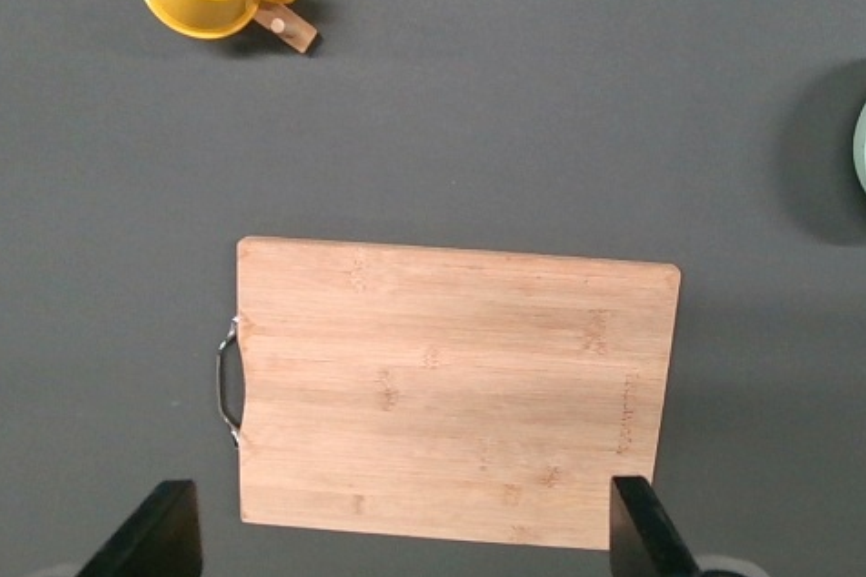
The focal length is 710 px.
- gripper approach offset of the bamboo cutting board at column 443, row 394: 0.38 metres.
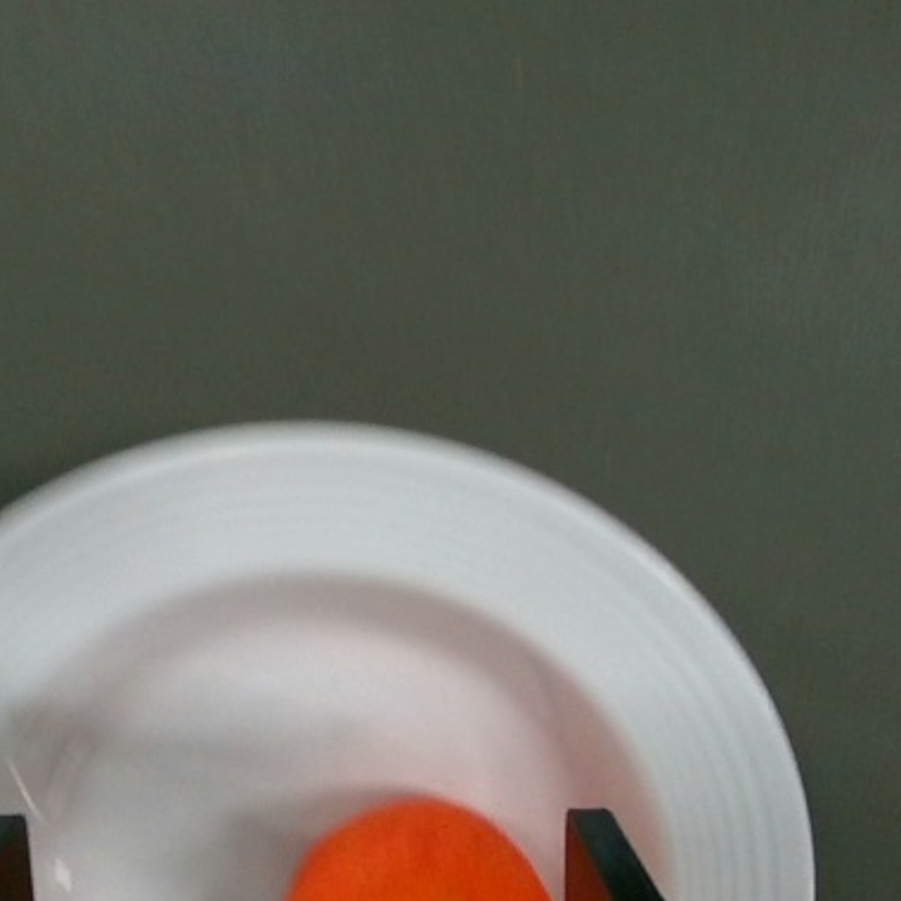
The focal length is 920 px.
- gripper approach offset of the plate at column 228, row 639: 0.05 metres.
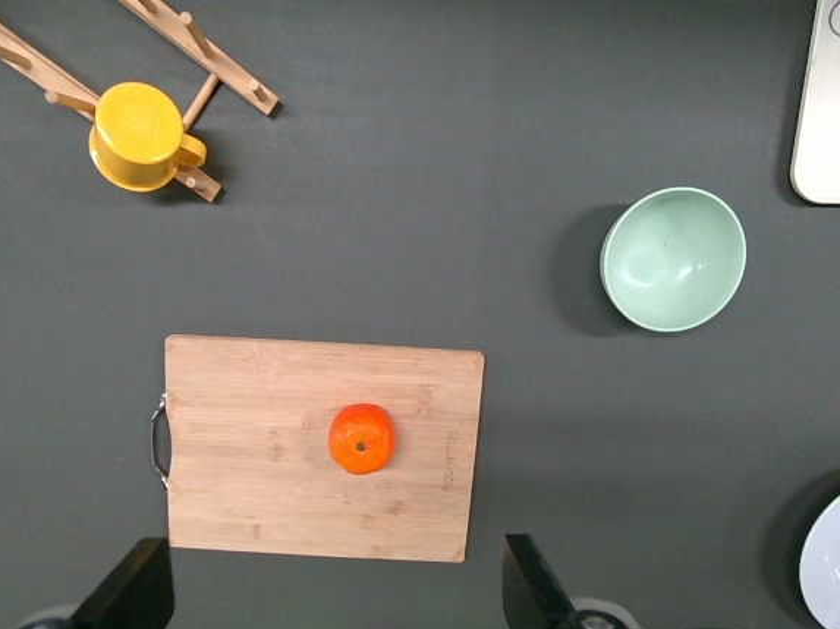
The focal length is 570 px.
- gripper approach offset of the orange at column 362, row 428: 0.39 metres.
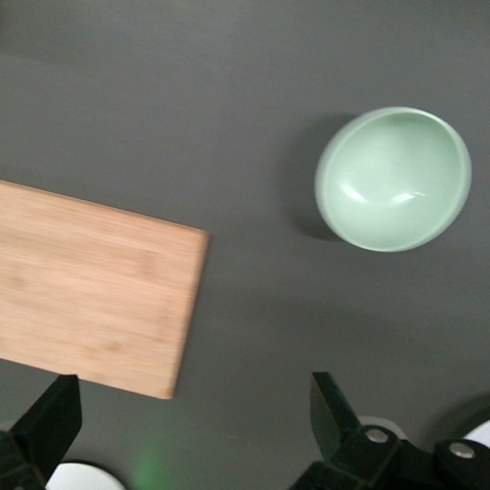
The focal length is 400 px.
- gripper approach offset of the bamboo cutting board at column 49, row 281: 0.32 metres.
